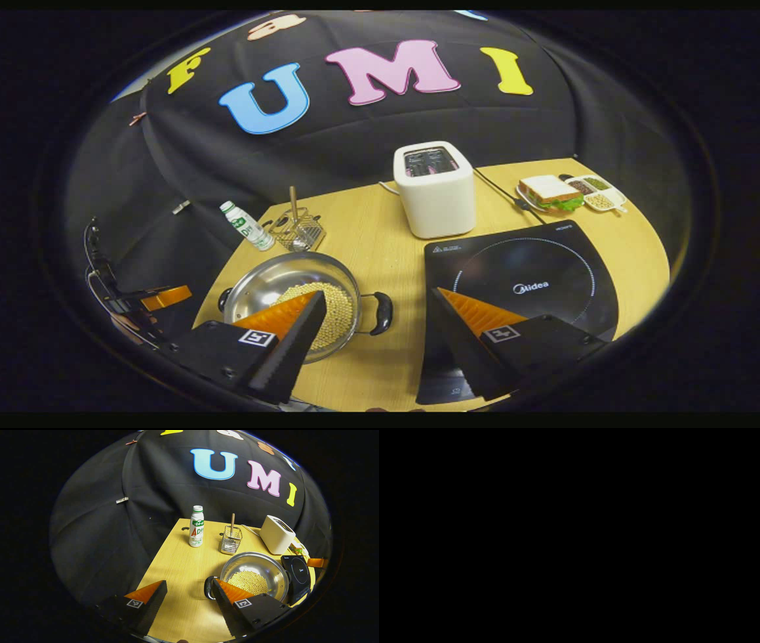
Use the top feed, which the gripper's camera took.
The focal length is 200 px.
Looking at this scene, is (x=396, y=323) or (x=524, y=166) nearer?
(x=396, y=323)

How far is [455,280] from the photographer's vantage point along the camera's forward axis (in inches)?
9.46

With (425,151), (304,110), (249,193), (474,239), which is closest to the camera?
(474,239)

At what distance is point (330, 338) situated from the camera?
0.703ft

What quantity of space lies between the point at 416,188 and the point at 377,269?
18.5cm

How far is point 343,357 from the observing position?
21.0 centimetres

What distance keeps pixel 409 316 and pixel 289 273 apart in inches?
9.63

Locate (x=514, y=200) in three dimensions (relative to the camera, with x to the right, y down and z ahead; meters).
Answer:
(0.299, -0.042, 0.359)

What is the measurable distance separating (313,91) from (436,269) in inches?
25.67

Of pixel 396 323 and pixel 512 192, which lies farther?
pixel 512 192

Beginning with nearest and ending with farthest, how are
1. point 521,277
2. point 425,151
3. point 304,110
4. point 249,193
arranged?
point 521,277 → point 425,151 → point 304,110 → point 249,193

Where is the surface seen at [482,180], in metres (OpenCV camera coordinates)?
(0.287, -0.111, 0.490)

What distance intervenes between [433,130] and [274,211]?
69.3cm

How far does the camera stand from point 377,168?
700mm

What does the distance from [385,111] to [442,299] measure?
61.2cm

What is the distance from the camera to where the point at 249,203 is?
0.82m

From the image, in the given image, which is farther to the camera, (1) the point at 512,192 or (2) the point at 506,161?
(2) the point at 506,161

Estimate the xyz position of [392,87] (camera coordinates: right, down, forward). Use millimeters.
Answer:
(40, -450, 483)

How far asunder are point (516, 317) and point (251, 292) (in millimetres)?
430

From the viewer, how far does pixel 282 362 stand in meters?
0.05

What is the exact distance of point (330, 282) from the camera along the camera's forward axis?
0.31m

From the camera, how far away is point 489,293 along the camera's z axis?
0.666 ft

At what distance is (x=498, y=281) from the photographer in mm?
211
